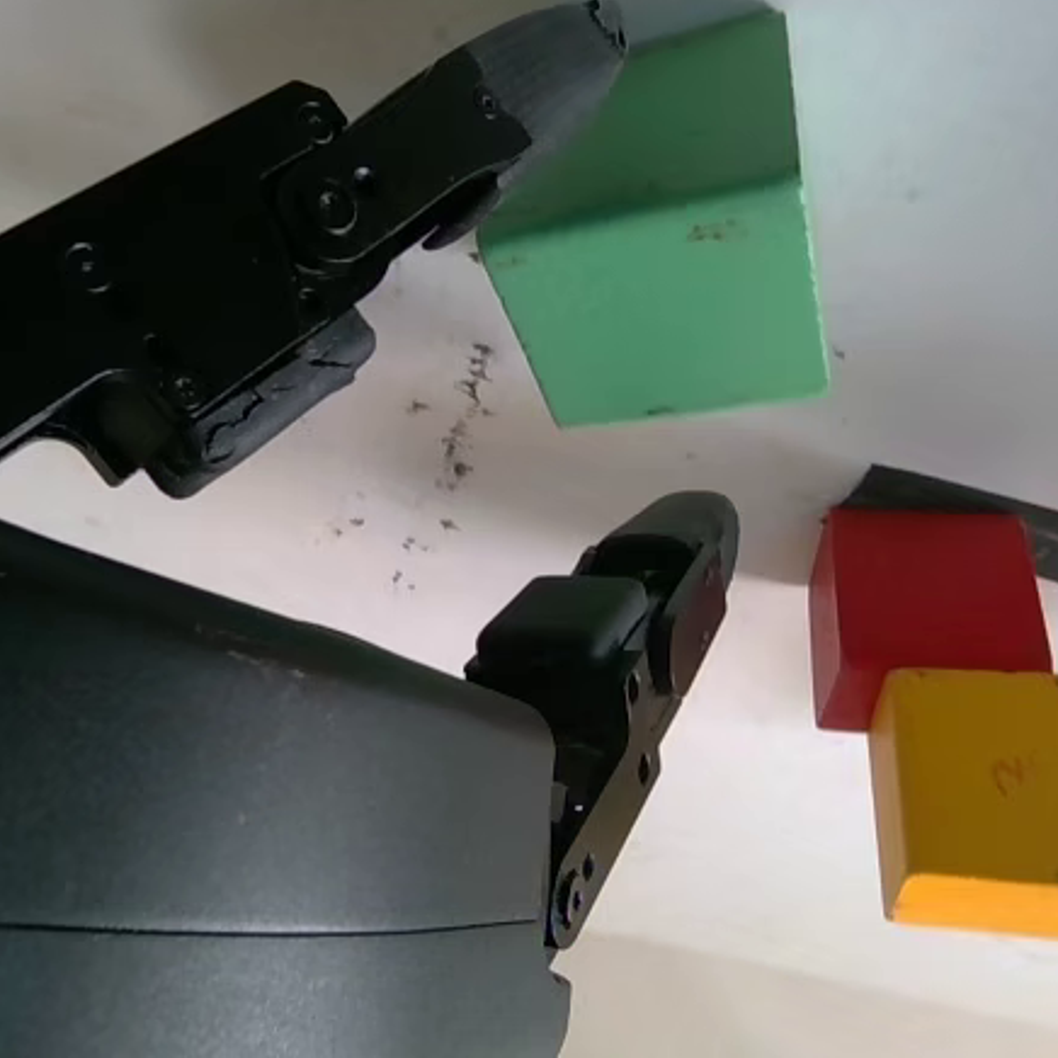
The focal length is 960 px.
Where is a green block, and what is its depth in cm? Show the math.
Position in the image: (651, 268)
Edge pixels: (480, 245), (805, 203)
Size in pixels = √((805 - 480)² + (245 - 203)²) = 328 px
True size ≈ 4.6 cm
Depth = focal length × true size / size in pixels = 960 × 4.6 / 328 = 13.5 cm
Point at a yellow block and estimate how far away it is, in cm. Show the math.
Position in the image: (1005, 828)
Edge pixels: (1009, 675), (1009, 933)
Size in pixels = 933 - 675 = 258 px
True size ≈ 5.7 cm
Depth = focal length × true size / size in pixels = 960 × 5.7 / 258 = 21.2 cm
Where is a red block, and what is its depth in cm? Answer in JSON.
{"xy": [916, 590], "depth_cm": 24.0}
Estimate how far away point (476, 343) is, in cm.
23.6
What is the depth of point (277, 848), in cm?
6.9
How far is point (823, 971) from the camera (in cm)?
63.4
